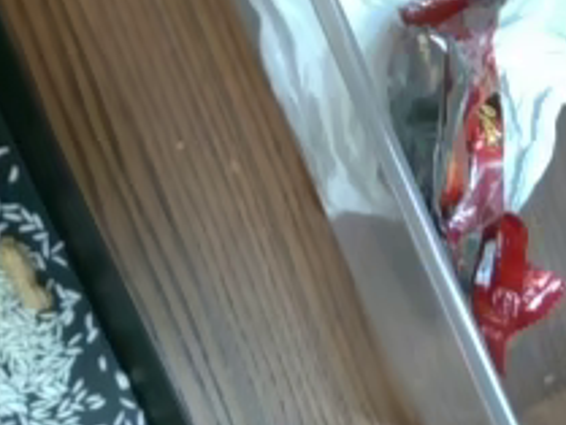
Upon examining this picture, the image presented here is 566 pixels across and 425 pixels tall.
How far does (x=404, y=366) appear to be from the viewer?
1.152ft

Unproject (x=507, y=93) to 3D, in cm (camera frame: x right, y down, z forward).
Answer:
(8.0, -4.2, 33.0)

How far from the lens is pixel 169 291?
12.88 inches

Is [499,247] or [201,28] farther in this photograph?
[201,28]

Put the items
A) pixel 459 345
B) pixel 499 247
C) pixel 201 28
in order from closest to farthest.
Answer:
pixel 459 345 → pixel 499 247 → pixel 201 28

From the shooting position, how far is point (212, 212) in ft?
1.094

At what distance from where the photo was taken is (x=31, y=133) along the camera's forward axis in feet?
0.999

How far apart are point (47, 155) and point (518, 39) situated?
17.3cm

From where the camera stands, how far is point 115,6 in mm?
323

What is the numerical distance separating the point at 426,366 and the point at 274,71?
0.125 meters

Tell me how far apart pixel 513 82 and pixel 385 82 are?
0.049m

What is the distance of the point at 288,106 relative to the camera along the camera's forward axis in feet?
1.117

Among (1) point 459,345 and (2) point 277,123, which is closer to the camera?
(1) point 459,345

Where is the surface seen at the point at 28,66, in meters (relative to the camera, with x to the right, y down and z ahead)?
(-0.091, -0.052, 0.312)

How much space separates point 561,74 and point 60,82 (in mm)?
185

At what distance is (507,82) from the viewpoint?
0.329 meters

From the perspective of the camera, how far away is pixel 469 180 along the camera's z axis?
1.003ft

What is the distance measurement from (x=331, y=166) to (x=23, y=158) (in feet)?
0.371

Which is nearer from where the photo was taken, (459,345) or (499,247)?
(459,345)

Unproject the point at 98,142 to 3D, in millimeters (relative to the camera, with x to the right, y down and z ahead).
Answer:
(-68, -25, 320)

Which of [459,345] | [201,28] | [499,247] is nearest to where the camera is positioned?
[459,345]

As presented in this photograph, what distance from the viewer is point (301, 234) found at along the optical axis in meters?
0.345

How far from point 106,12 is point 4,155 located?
6.4 centimetres
